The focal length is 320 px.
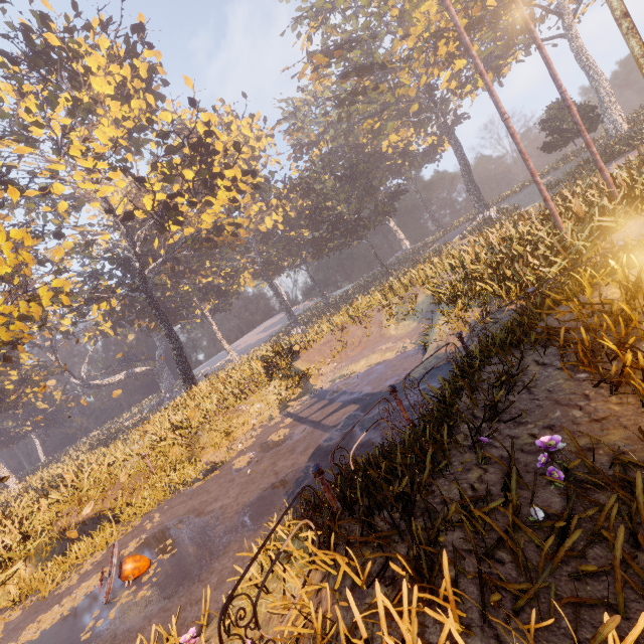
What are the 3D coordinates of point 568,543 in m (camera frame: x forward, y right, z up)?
(1.85, 1.42, -1.28)

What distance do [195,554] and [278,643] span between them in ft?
12.9

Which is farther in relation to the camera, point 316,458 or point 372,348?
point 372,348

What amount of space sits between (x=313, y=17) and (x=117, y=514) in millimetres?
52367

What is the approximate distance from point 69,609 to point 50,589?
229 centimetres

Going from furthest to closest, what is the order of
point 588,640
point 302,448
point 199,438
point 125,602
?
1. point 199,438
2. point 302,448
3. point 125,602
4. point 588,640

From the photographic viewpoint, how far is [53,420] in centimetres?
5778

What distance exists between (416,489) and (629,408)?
2275 millimetres

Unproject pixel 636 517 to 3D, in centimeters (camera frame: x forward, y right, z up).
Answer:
(218, 213, -132)

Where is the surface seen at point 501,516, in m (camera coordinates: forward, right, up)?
(2.64, 1.47, -1.60)

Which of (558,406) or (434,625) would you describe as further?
(558,406)

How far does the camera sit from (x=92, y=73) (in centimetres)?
2227

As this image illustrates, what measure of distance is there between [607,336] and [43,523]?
16.5 m

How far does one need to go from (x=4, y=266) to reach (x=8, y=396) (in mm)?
33951

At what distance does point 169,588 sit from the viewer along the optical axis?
570cm

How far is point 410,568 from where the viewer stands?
222cm

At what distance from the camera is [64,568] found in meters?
9.35

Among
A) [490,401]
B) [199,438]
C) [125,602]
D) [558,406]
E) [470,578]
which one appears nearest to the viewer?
[470,578]

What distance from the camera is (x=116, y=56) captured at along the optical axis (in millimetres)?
25750

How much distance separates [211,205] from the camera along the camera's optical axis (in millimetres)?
24875

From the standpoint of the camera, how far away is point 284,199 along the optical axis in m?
52.8

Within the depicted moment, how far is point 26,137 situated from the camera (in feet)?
69.1
